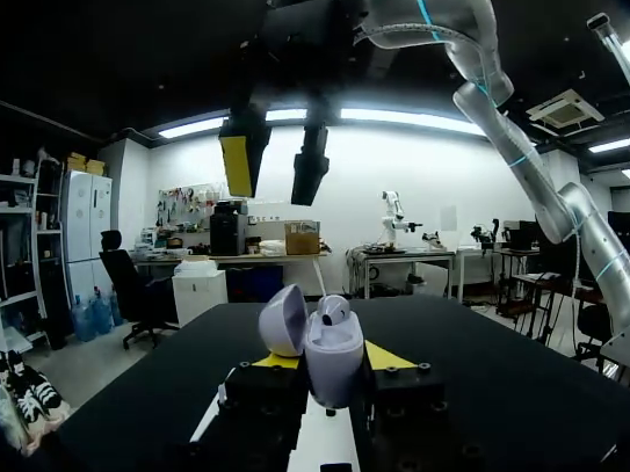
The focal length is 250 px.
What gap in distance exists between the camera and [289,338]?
9.2 cm

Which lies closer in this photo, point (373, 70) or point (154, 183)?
point (373, 70)

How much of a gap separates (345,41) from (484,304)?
11.289ft

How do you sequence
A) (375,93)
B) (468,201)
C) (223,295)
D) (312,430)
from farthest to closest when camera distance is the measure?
(468,201), (375,93), (223,295), (312,430)

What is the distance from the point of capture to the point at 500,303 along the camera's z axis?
218.9cm

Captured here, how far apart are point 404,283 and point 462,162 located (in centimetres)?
203.4

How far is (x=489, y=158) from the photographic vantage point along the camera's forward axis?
3081 mm

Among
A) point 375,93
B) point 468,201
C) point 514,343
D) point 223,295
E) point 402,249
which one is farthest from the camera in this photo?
point 468,201

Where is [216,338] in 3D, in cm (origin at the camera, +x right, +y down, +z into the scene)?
(-20.3, 20.0, 43.4)

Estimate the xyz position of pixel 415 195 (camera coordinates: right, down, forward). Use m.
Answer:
(1.348, -0.565, 3.079)

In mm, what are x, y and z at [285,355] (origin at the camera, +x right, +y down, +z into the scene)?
(-13, 50, 94)

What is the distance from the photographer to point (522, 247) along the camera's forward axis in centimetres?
206.3

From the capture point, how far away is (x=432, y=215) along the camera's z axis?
3058mm

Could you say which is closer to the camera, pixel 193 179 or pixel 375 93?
pixel 375 93

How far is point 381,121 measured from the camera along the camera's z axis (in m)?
3.154

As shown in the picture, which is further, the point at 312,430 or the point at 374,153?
the point at 374,153

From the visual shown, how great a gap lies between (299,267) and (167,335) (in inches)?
70.49

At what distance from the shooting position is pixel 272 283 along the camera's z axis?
2.735 m

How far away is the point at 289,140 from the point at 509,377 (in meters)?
3.387

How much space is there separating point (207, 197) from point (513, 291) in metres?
4.458

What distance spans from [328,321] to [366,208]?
3.086 metres

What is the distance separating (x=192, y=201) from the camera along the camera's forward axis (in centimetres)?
314.0

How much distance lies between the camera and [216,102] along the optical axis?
2702 millimetres
